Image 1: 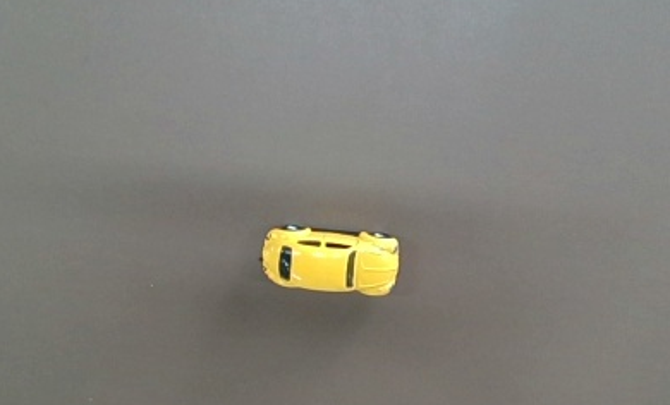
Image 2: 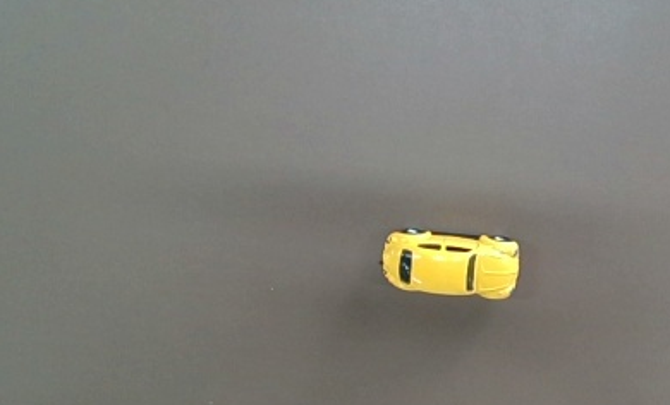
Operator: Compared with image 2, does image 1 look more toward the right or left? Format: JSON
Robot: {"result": "right"}
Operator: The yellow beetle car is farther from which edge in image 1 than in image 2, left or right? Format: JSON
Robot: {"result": "right"}
